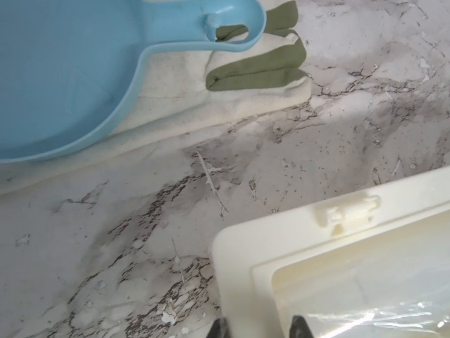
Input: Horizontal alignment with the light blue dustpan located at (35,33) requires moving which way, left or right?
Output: Left!
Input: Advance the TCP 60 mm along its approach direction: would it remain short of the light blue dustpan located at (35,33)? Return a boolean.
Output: True
